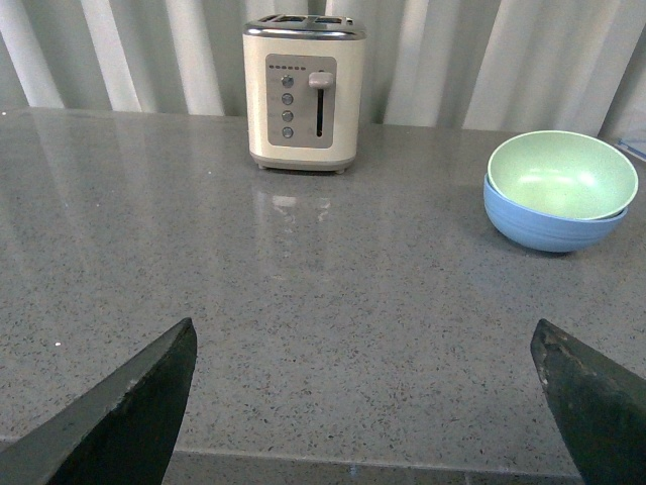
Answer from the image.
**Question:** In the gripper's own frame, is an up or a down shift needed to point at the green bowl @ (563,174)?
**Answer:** down

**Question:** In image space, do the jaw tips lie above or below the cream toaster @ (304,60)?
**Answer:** below

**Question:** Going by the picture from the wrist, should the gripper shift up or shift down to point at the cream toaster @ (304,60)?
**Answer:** up

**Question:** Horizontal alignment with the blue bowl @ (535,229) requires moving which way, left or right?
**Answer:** right

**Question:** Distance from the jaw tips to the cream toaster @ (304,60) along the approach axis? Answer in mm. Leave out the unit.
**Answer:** 433

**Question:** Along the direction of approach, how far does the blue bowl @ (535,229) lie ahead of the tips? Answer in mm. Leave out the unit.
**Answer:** 256

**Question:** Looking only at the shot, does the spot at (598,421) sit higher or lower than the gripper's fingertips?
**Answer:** lower

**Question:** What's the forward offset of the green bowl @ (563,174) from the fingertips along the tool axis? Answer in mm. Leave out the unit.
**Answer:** 343

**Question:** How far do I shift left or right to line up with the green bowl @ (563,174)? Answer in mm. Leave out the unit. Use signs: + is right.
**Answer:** 256

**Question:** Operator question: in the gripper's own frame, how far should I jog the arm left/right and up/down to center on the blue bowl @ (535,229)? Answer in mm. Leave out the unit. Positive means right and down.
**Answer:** 191, 103

